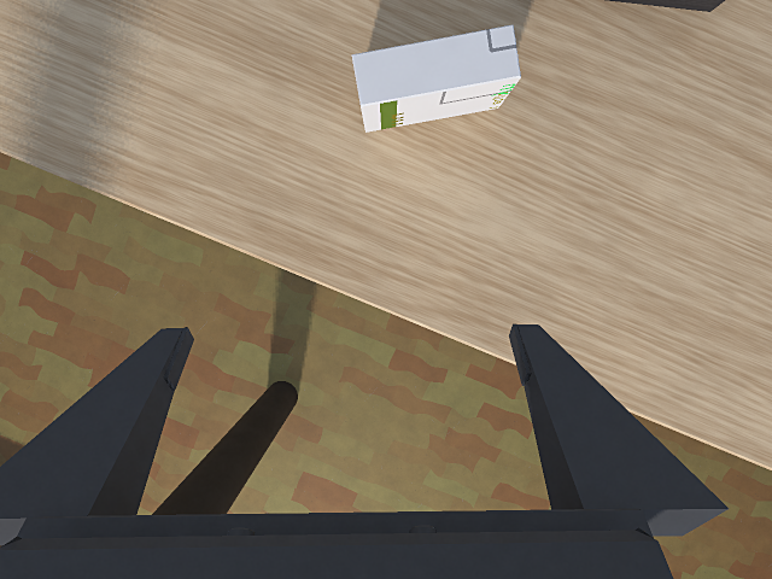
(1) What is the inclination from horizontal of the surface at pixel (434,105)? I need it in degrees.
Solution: 90
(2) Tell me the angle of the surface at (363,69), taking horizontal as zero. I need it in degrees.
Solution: 0
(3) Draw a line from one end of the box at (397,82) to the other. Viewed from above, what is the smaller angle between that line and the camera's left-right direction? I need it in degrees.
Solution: 10
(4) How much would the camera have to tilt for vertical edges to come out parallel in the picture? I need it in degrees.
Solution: 86
